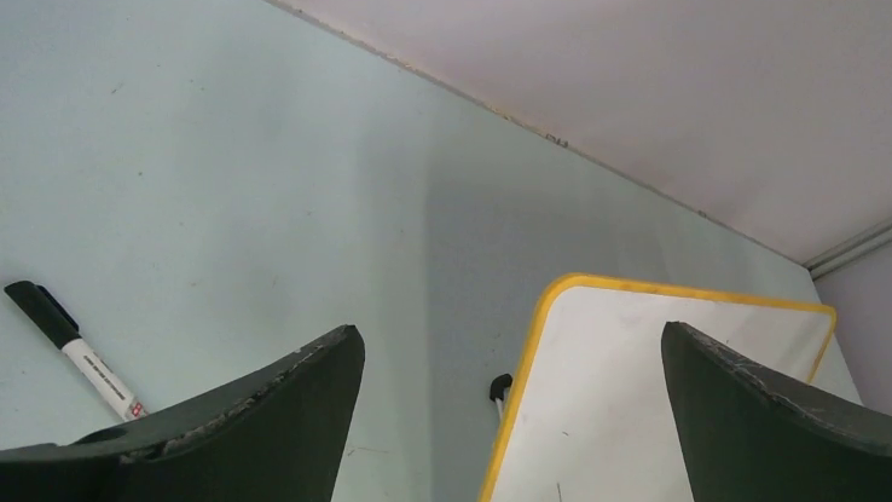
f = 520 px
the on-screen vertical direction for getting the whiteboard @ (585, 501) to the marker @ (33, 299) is up
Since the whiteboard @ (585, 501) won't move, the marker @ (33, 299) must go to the right in the image to meet it.
